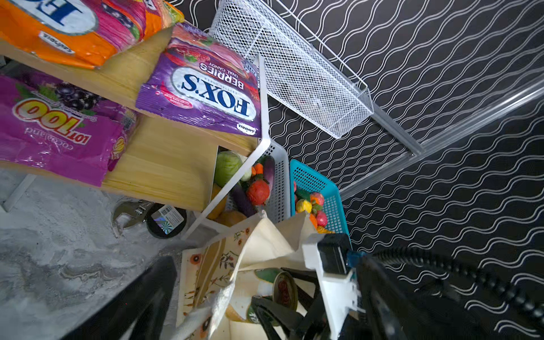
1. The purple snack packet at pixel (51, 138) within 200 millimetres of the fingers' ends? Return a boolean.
False
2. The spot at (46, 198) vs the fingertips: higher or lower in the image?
Higher
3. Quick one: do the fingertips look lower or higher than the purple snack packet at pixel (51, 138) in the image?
Lower
